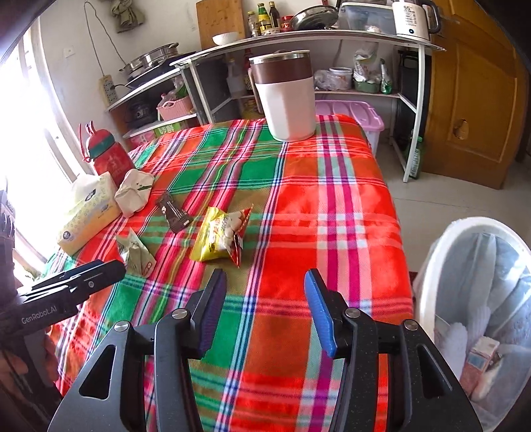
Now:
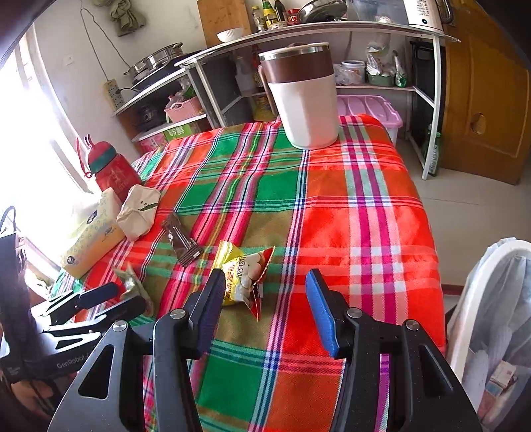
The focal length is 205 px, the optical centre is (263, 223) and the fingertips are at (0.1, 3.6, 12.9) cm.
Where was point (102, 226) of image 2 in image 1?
[99, 203]
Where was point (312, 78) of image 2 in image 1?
[292, 80]
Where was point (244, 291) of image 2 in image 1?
[227, 240]
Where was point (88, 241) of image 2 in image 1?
[85, 217]
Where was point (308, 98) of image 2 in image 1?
[288, 97]
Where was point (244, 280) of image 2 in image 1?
[227, 231]
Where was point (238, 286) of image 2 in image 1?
[222, 236]
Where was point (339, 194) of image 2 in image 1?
[310, 175]
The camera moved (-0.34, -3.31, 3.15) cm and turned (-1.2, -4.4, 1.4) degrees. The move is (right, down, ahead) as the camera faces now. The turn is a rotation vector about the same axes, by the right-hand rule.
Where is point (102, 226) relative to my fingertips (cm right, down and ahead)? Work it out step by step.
Same point in image 1: (99, 203)
Lens distortion: too large to triangulate
Depth by eye: about 21.5 cm
Right of the camera: about -22.0 cm
Down from the camera: about 0.4 cm
Offset = (right, down, depth) - fingertips = (-22.0, 0.4, 21.5) - (0.1, 3.6, 12.9) = (-22.1, -3.2, 8.6) cm
If I closed now, would that point be between the fingertips? no
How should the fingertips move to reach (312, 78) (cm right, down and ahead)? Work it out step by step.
Same point in image 1: (292, 80)
Lens distortion: too large to triangulate
Depth by eye: about 17.6 cm
Right of the camera: about 5.3 cm
Down from the camera: about -15.6 cm
Offset = (right, down, depth) - fingertips = (5.3, -15.6, 17.6) - (0.1, 3.6, 12.9) = (5.2, -19.2, 4.7) cm
If I closed now, would that point be between the fingertips? no
